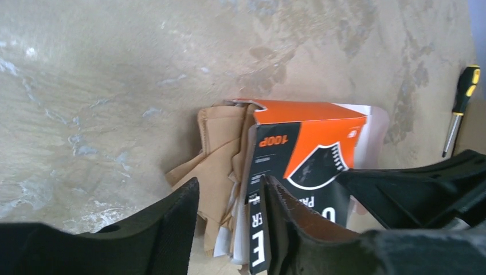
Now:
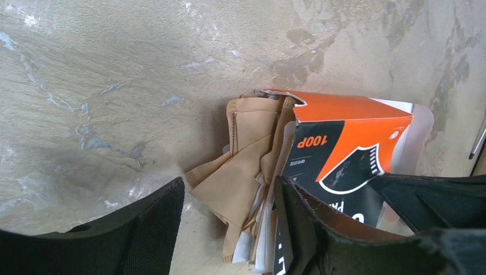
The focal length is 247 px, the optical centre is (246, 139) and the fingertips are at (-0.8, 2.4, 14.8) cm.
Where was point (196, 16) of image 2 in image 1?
[168, 41]
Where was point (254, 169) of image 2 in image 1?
[226, 169]
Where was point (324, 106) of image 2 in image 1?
[282, 110]
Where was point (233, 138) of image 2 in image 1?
[205, 142]
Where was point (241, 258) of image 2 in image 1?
[222, 252]
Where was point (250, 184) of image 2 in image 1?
[224, 182]
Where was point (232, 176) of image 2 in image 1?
[207, 175]
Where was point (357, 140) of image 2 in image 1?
[317, 139]
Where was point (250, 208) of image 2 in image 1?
[226, 204]
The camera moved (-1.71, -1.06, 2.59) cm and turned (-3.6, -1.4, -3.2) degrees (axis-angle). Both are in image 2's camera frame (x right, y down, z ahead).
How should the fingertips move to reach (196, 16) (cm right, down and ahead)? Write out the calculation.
Match in image 1: (168, 41)
Lens distortion: small
With the camera's turn undone = (168, 41) rotated by (3.6, 1.4, 3.2) degrees = (179, 19)
Parallax in x = 179 - 196 = -17 px
Pixels from centre = 179 - 246 = -67 px
Depth = (focal length * move right - pixels from centre * move ahead) / parallax = (247 * (-1.71) - (-67) * 2.59) / (-17) = (-422.37 - (-173.53)) / (-17) = -248.84 / (-17) = 14.6 cm
Right of the camera = (x - centre x) * depth / focal length = (196 - 246) * 14.6 / 247 = -3.0 cm
Down from the camera = (y - centre y) * depth / focal length = (16 - 139) * 14.6 / 247 = -7.3 cm
Offset = (right, down, depth) - fingertips = (-3.0, -7.3, 14.6) - (-0.8, 2.4, 14.8) = (-2.2, -9.7, -0.2) cm
Would the fingertips close on that exact spot? no
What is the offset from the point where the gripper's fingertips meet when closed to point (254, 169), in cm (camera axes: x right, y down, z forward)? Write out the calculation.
Match in image 1: (226, 169)
Lens distortion: small
With the camera's turn undone = (226, 169) rotated by (3.6, 1.4, 3.2) degrees = (231, 152)
Parallax in x = 231 - 254 = -23 px
Pixels from centre = 231 - 246 = -15 px
Depth = (focal length * move right - pixels from centre * move ahead) / parallax = (247 * (-1.71) - (-15) * 2.59) / (-23) = (-422.37 - (-38.85)) / (-23) = -383.52 / (-23) = 16.7 cm
Right of the camera = (x - centre x) * depth / focal length = (254 - 246) * 16.7 / 247 = 0.5 cm
Down from the camera = (y - centre y) * depth / focal length = (169 - 139) * 16.7 / 247 = 2.0 cm
Offset = (right, down, depth) - fingertips = (0.5, 2.0, 16.7) - (-0.8, 2.4, 14.8) = (1.3, -0.4, 1.9) cm
Would the fingertips close on that exact spot? no
